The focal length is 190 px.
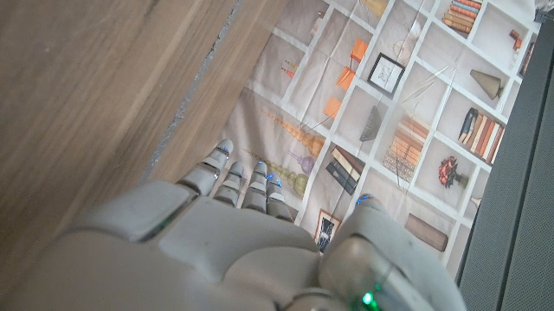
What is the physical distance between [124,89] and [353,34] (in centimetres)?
63.0

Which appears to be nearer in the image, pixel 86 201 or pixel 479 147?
pixel 86 201

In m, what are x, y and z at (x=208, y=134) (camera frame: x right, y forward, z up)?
(-0.154, 0.414, 0.055)

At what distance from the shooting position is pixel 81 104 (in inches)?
5.16

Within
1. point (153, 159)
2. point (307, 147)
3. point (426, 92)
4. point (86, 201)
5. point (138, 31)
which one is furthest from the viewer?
point (426, 92)

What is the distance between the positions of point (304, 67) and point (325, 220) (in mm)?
408

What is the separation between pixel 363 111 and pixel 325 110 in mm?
118

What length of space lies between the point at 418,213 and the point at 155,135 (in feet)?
2.259

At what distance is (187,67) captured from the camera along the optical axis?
0.754 feet

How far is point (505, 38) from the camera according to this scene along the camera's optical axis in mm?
657

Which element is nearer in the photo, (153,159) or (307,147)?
(153,159)

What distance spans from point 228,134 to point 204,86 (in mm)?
224

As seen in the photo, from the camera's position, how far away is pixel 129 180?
0.220 m

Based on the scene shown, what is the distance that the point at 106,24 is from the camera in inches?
4.84

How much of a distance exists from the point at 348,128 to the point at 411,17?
40.5 cm

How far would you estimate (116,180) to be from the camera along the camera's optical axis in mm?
199

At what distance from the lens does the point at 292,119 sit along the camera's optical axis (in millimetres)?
539

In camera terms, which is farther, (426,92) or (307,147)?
(426,92)

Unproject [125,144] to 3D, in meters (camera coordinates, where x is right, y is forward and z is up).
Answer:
(-0.150, 0.187, 0.016)

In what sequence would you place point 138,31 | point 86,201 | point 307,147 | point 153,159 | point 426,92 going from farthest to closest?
point 426,92, point 307,147, point 153,159, point 86,201, point 138,31

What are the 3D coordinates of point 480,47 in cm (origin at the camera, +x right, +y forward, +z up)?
(66.6, 64.4, 35.4)

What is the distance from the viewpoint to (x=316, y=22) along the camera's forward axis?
1.882 ft

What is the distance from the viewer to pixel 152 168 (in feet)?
0.846
